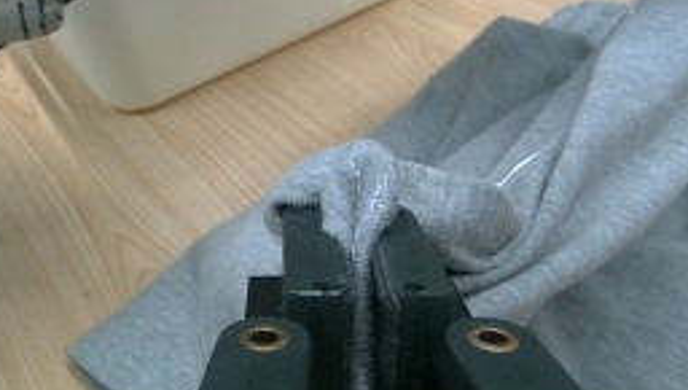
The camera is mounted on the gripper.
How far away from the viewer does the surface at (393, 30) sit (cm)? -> 42 cm.
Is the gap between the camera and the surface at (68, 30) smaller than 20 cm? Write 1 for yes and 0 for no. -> 0
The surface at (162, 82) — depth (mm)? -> 360 mm.
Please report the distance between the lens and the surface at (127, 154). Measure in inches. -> 13 in.
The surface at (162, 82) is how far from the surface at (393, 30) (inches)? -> 7 in.
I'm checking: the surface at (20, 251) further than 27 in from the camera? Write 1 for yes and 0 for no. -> 0
